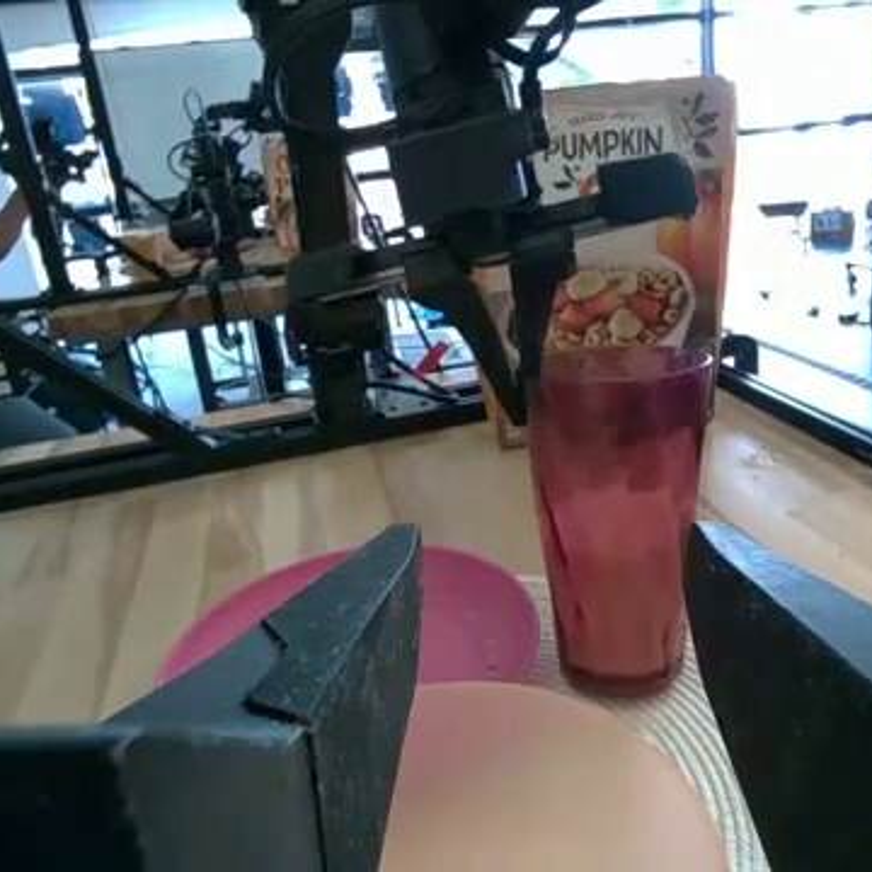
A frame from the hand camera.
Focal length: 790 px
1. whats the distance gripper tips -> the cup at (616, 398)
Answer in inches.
8.4 inches
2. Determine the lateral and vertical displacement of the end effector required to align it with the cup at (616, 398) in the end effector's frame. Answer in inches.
1.4 inches right, then 1.6 inches down
